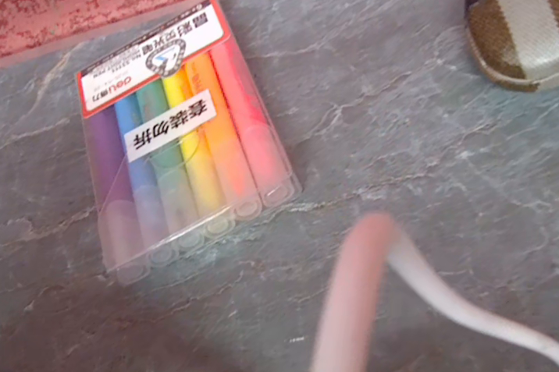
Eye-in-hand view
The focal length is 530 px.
Q1. For a 6 cm opening, is the marker pack @ [189, 164] narrow enough?
A1. No.

Q2. Give me the range from the camera to the marker pack @ [189, 164]. (in centimetres) Digits only.
A2. 25.6

